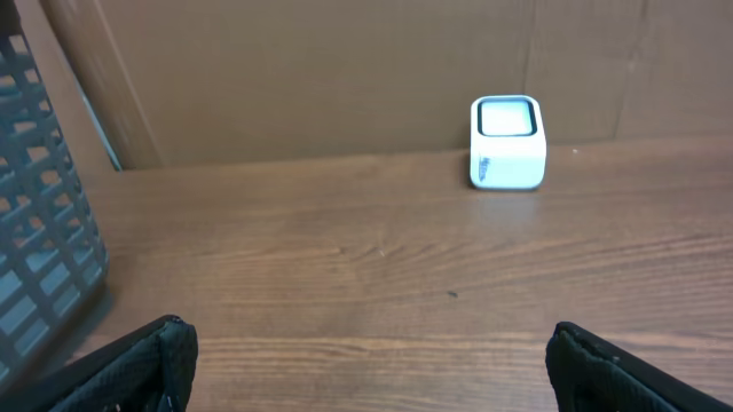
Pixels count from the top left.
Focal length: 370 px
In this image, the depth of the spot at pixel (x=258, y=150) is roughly 0.67 meters.
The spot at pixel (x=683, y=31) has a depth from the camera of 0.50 meters.
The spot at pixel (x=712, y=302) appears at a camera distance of 0.30 meters.
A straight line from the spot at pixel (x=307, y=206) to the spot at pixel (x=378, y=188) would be 0.10 meters long.
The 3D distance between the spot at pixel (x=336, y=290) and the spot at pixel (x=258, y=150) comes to 0.40 meters.
